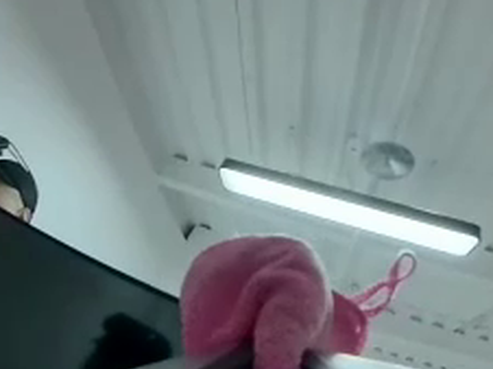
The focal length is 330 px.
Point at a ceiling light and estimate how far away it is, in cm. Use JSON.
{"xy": [339, 210], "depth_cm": 137.9}
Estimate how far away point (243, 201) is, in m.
2.384
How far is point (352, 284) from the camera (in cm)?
275.0
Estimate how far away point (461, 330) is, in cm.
268.0
